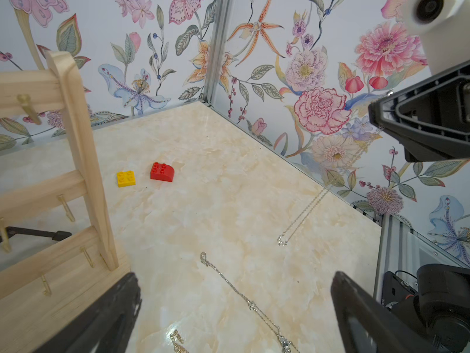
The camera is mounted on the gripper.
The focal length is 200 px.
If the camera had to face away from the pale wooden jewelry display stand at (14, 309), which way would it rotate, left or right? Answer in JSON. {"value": "right"}
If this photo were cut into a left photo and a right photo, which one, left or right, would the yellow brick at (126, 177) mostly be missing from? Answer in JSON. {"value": "right"}
